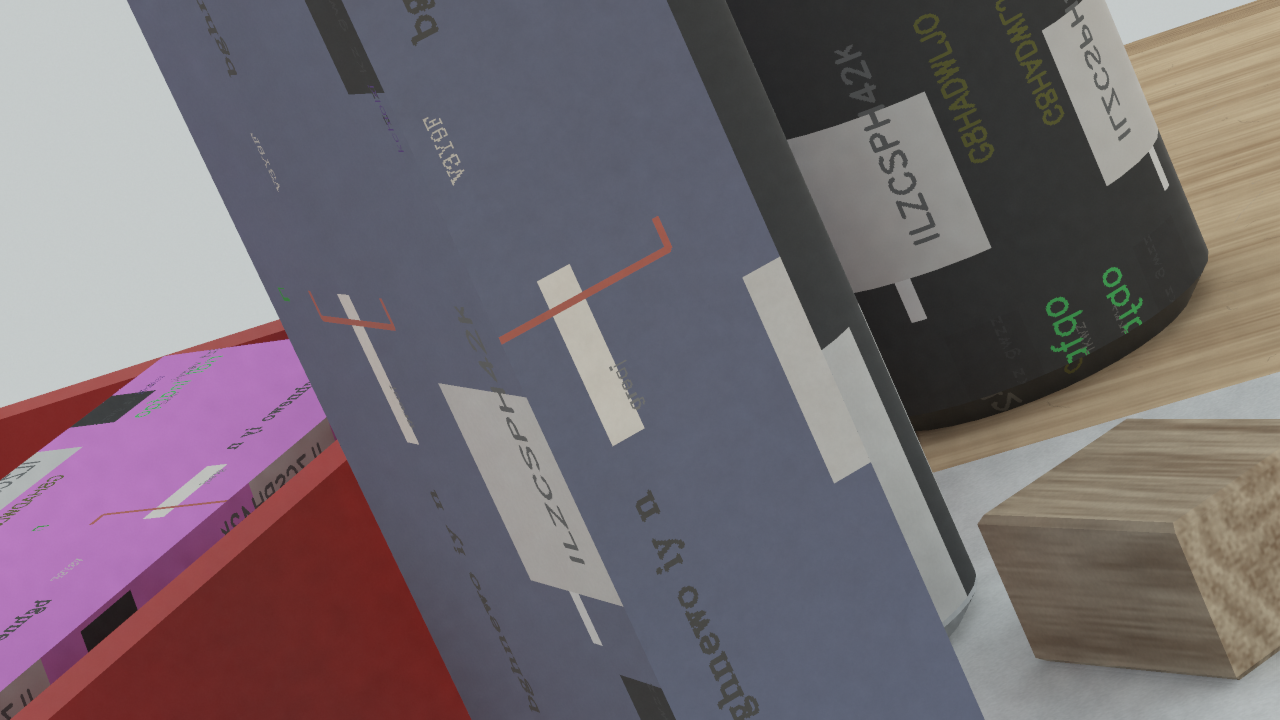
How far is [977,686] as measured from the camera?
0.597 metres

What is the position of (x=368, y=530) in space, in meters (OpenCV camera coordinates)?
(-0.045, 0.028, 0.597)

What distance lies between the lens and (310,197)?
0.493 m

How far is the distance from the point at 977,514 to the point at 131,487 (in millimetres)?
159

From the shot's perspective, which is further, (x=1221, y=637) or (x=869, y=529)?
(x=1221, y=637)

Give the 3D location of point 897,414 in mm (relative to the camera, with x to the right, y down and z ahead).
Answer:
(44, 9, 620)

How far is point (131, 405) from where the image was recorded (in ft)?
2.249

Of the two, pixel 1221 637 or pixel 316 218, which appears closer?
pixel 316 218

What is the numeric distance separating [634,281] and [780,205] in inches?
5.75

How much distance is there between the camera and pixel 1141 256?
730 mm

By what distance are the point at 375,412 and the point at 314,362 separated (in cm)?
1.9

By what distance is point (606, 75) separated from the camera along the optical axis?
0.457 metres

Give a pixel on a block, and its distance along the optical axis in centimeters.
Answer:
[1150,549], 55.2 centimeters

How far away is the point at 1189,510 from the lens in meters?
0.548

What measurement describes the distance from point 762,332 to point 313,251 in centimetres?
7.2

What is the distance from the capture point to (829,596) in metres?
0.473

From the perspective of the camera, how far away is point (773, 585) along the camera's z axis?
0.470 m
